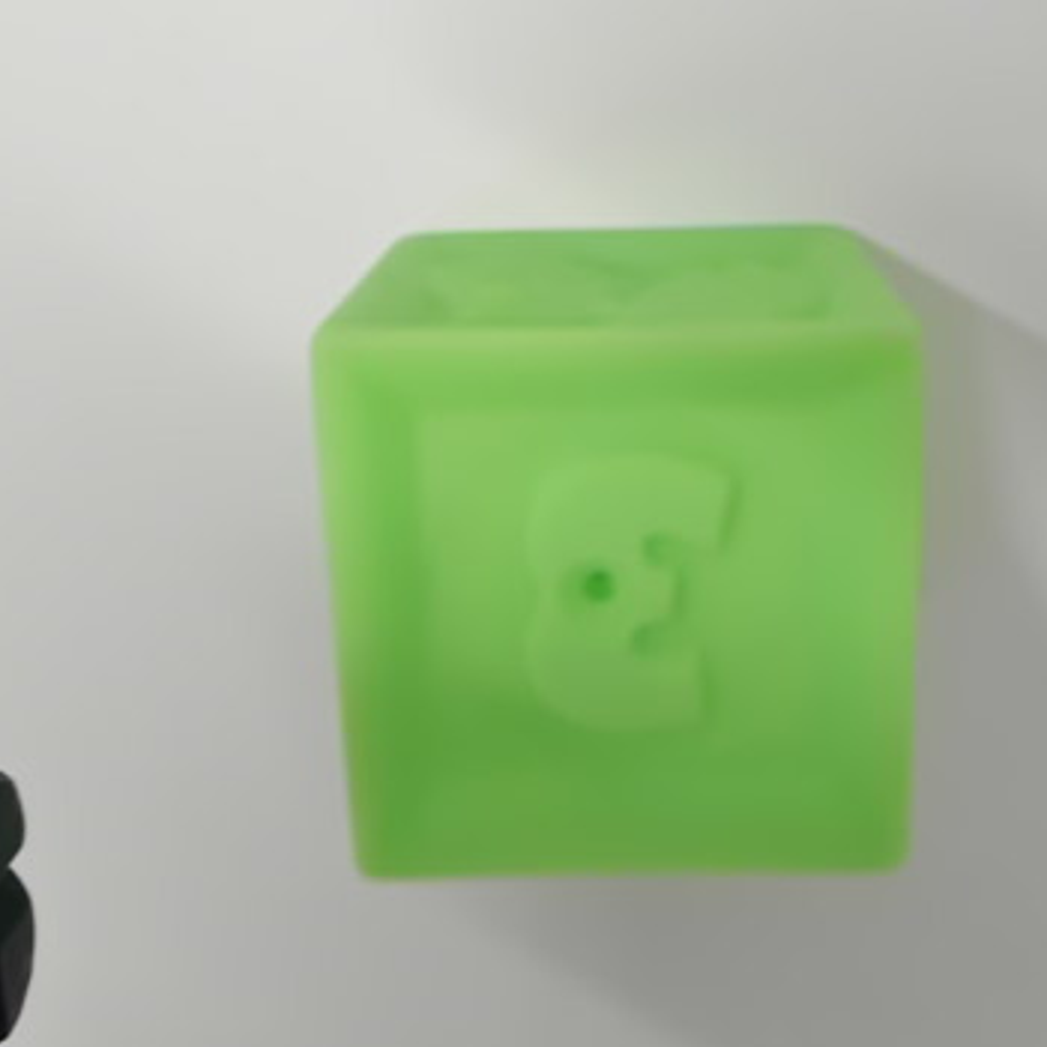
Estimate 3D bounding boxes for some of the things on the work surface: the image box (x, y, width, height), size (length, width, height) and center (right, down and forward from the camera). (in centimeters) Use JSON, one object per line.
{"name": "green rubber block", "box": [314, 227, 607, 649], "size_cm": [5.4, 5.2, 5.3], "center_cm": [1.1, -0.2, 16.2]}

